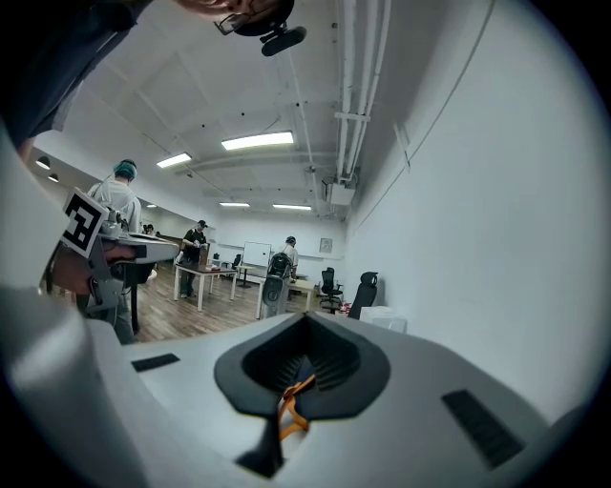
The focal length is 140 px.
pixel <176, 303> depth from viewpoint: 204 centimeters
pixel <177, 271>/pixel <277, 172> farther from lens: Pixel <277, 172>
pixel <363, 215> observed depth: 281 centimeters
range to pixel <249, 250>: 558 centimeters
